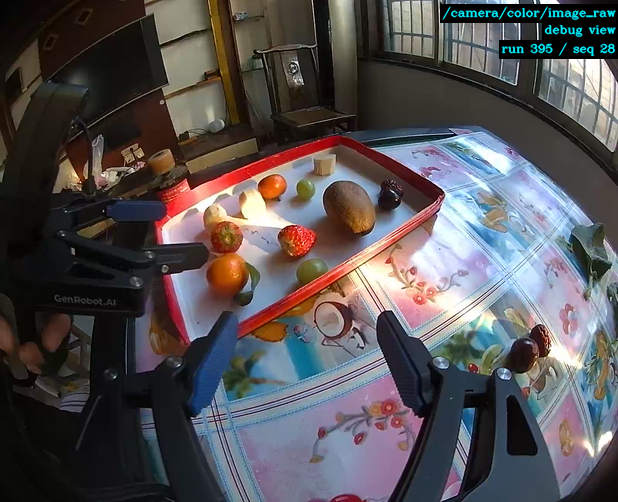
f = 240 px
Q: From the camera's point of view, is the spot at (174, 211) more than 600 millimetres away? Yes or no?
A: no
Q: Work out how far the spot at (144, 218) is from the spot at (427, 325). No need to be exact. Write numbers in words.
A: two hundred fifty-four millimetres
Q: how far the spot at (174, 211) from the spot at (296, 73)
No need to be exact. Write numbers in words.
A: one thousand five hundred fourteen millimetres
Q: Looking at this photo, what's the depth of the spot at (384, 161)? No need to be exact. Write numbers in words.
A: two hundred eighty-five millimetres
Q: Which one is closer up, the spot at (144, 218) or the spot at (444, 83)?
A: the spot at (144, 218)
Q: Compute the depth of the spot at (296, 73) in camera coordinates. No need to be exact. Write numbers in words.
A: one thousand two hundred forty-seven millimetres
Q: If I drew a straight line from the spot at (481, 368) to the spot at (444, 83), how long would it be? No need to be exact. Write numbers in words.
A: one thousand five hundred fifteen millimetres
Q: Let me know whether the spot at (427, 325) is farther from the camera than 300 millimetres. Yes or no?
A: no
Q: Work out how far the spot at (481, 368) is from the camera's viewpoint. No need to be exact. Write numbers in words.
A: one hundred thirty-one millimetres
